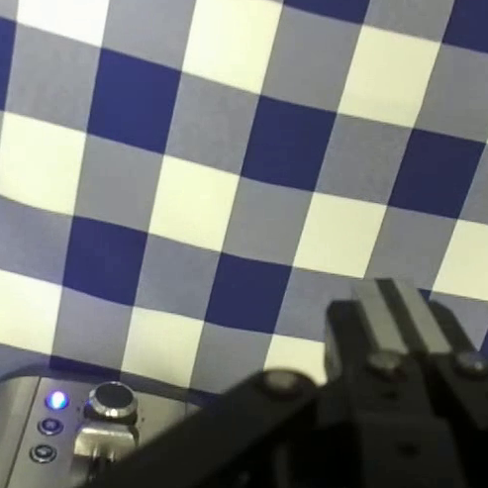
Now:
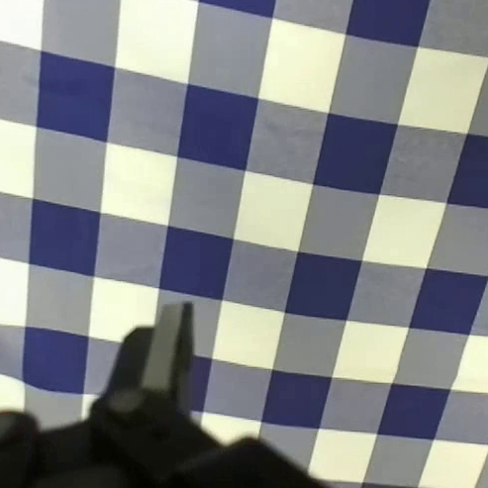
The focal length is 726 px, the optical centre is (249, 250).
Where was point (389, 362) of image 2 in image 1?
[414, 96]
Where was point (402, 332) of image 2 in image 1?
[434, 49]
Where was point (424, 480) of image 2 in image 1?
[444, 280]
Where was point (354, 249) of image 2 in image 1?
out of view
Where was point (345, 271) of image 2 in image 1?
out of view
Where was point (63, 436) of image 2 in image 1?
on the gripper
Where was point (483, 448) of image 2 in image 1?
out of view
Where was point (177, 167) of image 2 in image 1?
out of view
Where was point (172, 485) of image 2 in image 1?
on the gripper
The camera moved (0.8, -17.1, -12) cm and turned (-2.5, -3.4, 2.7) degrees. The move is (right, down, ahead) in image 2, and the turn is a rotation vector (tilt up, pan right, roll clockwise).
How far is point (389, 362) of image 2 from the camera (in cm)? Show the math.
In image 1: (414, 96)
Lens distortion: small
Corrected for the turn = (414, 96) rotated by (2.5, 3.4, -2.7) degrees = (454, 51)
Parallax in y = 51 - 362 = -311 px
Pixels from centre = 51 - 250 = -199 px
Depth = (focal length · move down - pixels from centre · move ahead) / parallax = (726 · (-17.1) - (-199) · (-12)) / (-311) = (-12414.6 - 2388) / (-311) = -14802.6 / (-311) = 47.6 cm
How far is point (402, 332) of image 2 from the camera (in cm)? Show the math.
In image 1: (434, 49)
Lens distortion: small
Corrected for the turn = (434, 49) rotated by (2.5, 3.4, -2.7) degrees = (473, 1)
Parallax in y = 1 - 332 = -331 px
Pixels from centre = 1 - 250 = -249 px
Depth = (focal length · move down - pixels from centre · move ahead) / parallax = (726 · (-17.1) - (-249) · (-12)) / (-331) = (-12414.6 - 2988) / (-331) = -15402.6 / (-331) = 46.5 cm
